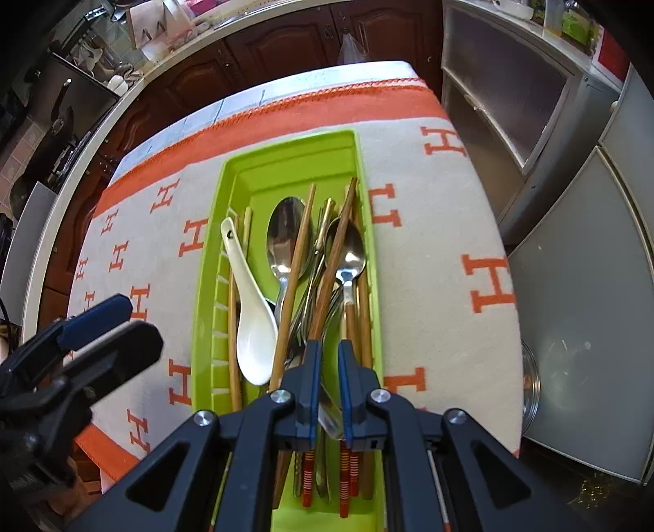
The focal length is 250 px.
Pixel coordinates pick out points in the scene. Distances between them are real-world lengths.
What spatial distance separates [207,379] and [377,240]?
0.16 meters

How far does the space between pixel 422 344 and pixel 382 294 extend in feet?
0.14

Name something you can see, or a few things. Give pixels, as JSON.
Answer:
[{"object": "dark chopstick", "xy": [333, 258]}]

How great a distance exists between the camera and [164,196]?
27.4 cm

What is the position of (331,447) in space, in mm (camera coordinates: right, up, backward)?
(3, -113, -145)

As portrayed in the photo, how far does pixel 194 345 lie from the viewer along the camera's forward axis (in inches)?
5.51

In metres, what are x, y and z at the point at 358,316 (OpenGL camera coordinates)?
(0.020, -0.022, -0.158)

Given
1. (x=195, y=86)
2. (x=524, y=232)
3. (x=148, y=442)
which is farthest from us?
(x=195, y=86)

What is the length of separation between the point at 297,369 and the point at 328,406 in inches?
1.53

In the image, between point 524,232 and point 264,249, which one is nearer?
point 264,249

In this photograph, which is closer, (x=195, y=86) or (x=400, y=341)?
(x=400, y=341)

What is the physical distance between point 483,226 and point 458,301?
6.8 centimetres

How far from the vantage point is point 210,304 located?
0.16 meters

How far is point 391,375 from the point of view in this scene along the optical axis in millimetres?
153

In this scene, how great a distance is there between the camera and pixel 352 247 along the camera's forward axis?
0.548 feet

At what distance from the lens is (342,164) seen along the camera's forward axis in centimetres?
19.9

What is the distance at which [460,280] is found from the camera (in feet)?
0.53

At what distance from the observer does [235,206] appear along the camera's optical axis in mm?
199
